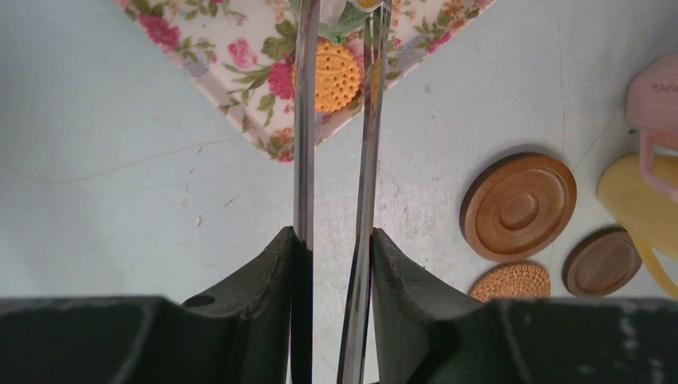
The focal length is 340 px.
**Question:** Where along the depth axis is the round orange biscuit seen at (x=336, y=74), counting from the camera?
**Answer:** 0.238 m.

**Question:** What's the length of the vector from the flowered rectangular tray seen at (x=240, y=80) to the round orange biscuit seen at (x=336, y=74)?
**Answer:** 0.067 m.

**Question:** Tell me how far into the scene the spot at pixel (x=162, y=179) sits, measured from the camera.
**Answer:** 0.264 m.

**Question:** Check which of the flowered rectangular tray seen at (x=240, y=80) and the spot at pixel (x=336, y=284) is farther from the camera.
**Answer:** The spot at pixel (x=336, y=284).

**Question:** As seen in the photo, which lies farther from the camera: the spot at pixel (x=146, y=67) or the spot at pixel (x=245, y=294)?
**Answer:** The spot at pixel (x=146, y=67).

